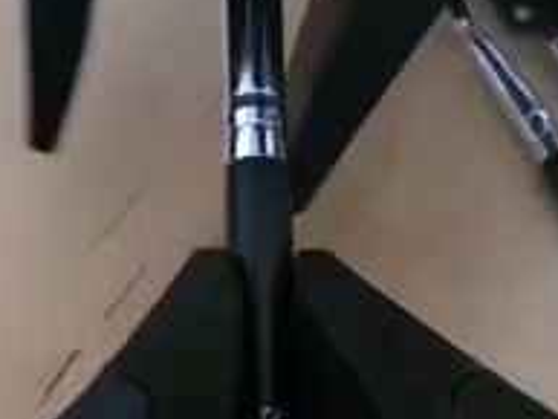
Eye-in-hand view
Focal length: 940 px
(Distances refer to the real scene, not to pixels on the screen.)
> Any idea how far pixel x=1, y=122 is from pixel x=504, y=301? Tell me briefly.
roughly 89 millimetres
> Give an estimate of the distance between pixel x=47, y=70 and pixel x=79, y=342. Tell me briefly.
Roughly 44 millimetres in a straight line.
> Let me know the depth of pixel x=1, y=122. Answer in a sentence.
It's about 162 millimetres away.
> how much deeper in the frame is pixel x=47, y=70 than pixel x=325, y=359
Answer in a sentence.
My estimate is 40 millimetres.
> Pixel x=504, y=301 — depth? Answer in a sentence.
The camera is 147 millimetres from pixel x=504, y=301.
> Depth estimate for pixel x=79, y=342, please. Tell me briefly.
Maybe 143 millimetres.
